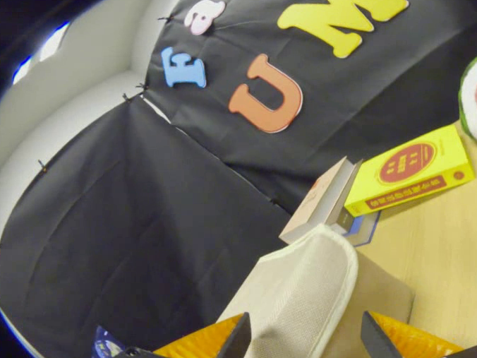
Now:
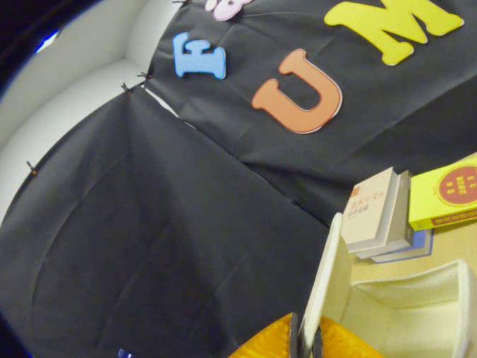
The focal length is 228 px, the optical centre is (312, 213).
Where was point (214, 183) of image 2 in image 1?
[199, 182]
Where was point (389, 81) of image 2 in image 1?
[343, 73]
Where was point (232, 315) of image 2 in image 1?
[209, 307]
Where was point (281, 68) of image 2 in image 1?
[249, 73]
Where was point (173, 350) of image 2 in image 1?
[150, 335]
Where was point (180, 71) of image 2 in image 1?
[170, 82]
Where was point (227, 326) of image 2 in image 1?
[206, 317]
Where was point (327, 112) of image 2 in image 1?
[291, 110]
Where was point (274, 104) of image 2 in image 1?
[247, 106]
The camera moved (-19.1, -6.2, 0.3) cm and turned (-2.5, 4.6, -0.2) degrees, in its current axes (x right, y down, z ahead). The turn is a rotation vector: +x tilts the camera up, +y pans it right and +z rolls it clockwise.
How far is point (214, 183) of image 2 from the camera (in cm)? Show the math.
Same point in image 1: (199, 182)
Lens distortion: too large to triangulate
Estimated depth ≈ 96.9 cm
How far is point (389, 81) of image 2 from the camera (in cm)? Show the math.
Same point in image 1: (343, 73)
Lens distortion: too large to triangulate
Estimated depth ≈ 57.1 cm
